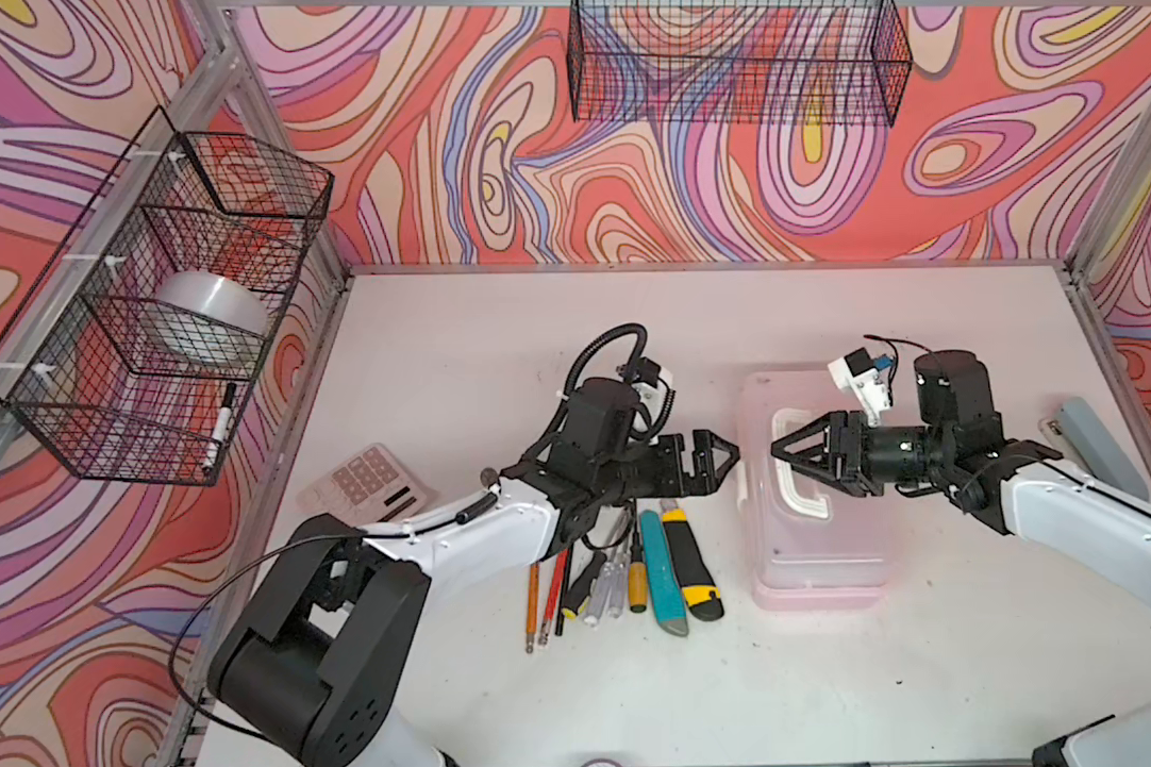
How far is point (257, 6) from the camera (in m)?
0.952
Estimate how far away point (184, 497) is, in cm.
89.3
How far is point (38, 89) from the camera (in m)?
0.693
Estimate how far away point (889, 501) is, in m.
0.842
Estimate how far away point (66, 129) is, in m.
0.723
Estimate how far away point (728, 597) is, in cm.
89.7
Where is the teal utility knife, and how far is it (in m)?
(667, 599), 0.889 m
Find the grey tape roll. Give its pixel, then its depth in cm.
(205, 295), 75.5 cm
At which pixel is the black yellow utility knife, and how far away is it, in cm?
(698, 590), 88.9 cm
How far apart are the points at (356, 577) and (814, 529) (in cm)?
48.4
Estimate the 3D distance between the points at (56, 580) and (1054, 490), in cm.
86.7
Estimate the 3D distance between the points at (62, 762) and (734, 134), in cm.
101.4
